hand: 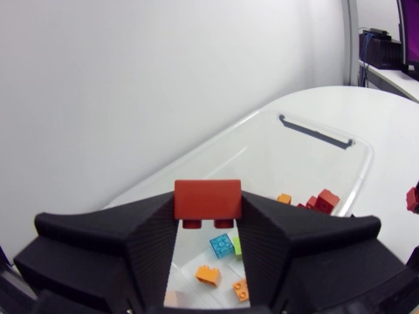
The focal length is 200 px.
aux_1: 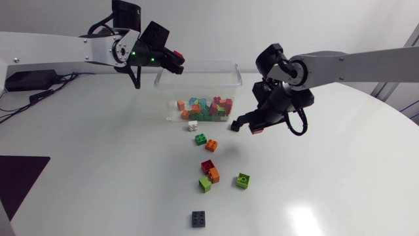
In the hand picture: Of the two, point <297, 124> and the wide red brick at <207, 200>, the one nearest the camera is the wide red brick at <207, 200>.
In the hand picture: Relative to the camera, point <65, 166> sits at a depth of 36.3 centimetres.
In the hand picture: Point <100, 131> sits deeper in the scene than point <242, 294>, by 16.6 centimetres.
